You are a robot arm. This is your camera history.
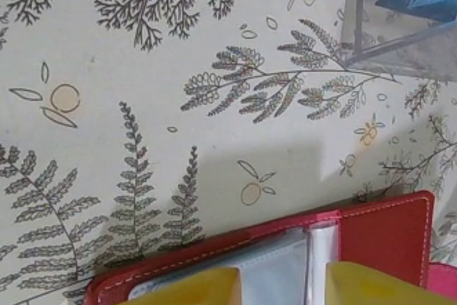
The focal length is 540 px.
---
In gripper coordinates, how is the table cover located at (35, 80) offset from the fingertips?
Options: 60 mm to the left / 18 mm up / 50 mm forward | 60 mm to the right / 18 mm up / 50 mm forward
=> 60 mm to the left / 18 mm up / 50 mm forward
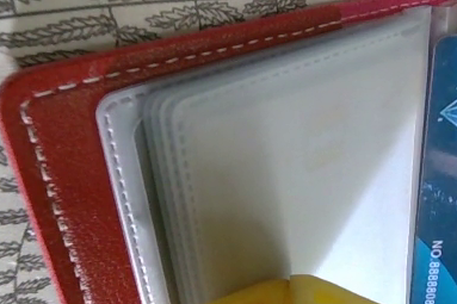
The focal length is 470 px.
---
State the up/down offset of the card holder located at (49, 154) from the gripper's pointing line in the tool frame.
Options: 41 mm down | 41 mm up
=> 41 mm up
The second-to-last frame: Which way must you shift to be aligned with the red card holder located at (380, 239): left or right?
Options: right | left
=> right
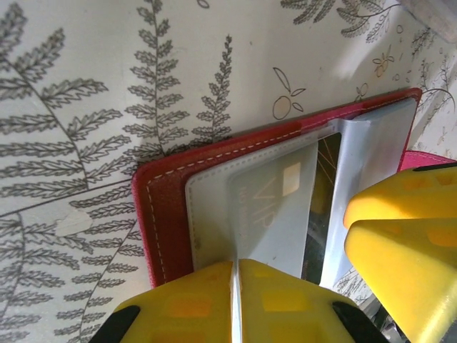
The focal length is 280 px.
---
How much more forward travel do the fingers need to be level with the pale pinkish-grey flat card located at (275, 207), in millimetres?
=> 14 mm
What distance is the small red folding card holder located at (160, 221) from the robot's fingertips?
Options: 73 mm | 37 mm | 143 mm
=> 37 mm
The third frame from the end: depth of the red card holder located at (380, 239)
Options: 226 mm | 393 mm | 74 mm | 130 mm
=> 226 mm
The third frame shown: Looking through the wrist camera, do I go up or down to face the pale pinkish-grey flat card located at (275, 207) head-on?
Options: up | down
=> up
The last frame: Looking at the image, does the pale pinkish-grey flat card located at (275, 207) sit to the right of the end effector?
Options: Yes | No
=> Yes
